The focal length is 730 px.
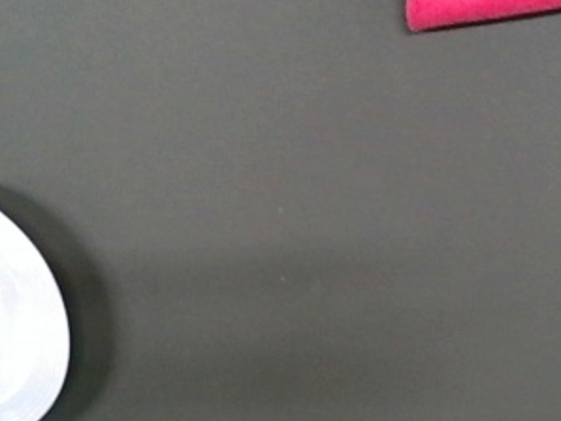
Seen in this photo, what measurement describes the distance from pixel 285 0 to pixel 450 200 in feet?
0.577

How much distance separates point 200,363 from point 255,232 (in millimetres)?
120

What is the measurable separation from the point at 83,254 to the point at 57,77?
13.5 centimetres

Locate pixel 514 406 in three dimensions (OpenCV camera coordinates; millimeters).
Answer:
(174, 146, 520)

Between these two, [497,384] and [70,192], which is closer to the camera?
[497,384]

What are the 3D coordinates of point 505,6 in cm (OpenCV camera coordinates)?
(13.9, -12.7, 44.2)

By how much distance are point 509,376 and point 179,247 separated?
0.264 m

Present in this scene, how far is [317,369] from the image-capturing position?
556mm

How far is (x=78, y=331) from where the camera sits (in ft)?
1.983

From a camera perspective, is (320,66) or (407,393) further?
(407,393)

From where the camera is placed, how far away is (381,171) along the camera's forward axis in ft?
1.664

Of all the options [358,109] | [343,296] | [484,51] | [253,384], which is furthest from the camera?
[253,384]

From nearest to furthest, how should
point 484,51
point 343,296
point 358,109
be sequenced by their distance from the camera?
point 484,51, point 358,109, point 343,296

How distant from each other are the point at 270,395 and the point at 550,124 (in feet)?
0.965

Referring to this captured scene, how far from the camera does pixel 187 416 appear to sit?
596mm

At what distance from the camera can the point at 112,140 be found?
0.556m

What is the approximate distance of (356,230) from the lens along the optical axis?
0.521 m

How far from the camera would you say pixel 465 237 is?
19.75 inches

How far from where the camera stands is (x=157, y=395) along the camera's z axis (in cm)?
59.9

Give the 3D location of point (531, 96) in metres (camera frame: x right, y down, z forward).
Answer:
(0.166, -0.076, 0.468)

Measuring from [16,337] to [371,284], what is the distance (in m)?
0.289

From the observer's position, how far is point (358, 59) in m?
0.493

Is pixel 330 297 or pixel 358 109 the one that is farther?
pixel 330 297
